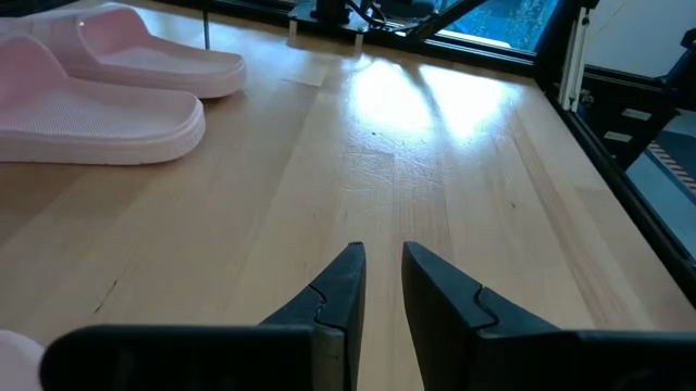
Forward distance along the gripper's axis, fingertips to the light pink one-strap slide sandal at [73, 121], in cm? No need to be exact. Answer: 19 centimeters more.
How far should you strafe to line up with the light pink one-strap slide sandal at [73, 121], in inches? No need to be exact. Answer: 9 inches left.
